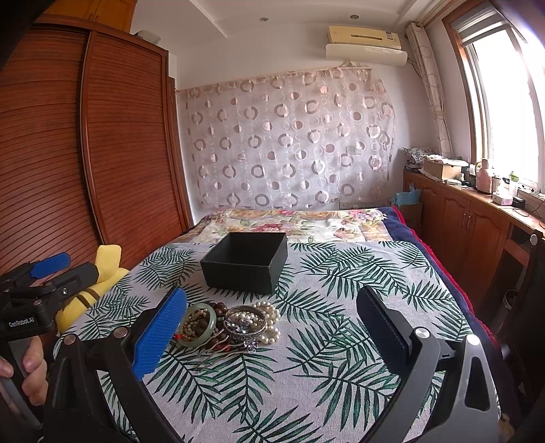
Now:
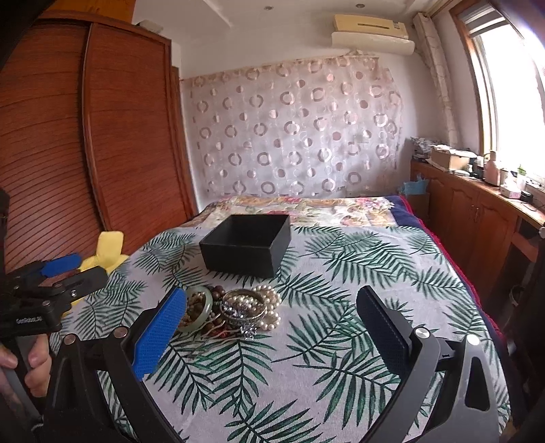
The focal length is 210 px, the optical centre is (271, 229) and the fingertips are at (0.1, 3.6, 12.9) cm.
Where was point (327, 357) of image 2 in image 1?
[324, 367]
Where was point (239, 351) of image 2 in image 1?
[243, 363]
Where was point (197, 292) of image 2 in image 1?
[200, 309]
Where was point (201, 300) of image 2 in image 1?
[205, 316]
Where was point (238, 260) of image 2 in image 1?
[238, 277]
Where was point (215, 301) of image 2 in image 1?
[218, 317]
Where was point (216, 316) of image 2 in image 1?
[219, 332]
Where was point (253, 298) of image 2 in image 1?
[253, 314]
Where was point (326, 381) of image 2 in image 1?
[324, 389]
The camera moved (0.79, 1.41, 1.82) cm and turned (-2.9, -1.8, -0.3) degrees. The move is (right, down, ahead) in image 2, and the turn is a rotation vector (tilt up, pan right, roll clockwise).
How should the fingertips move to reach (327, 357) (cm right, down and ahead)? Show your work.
In image 1: (324, 367)
Lens distortion: too large to triangulate
Estimated depth: about 18.4 cm
Right of the camera: about 5.8 cm
Down from the camera: about 13.3 cm
From the fingertips = (right, down, depth) - fingertips = (5.8, 13.3, 18.4) - (0.1, 3.6, 12.9) = (5.7, 9.7, 5.5) cm
Between the fingers? no
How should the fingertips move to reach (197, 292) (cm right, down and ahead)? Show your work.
In image 1: (200, 309)
Lens distortion: too large to triangulate
Estimated depth: about 27.2 cm
Right of the camera: about -10.3 cm
Down from the camera: about 8.7 cm
From the fingertips = (right, down, depth) - fingertips = (-10.3, 8.7, 27.2) - (0.1, 3.6, 12.9) = (-10.4, 5.1, 14.3) cm
Between the fingers? no
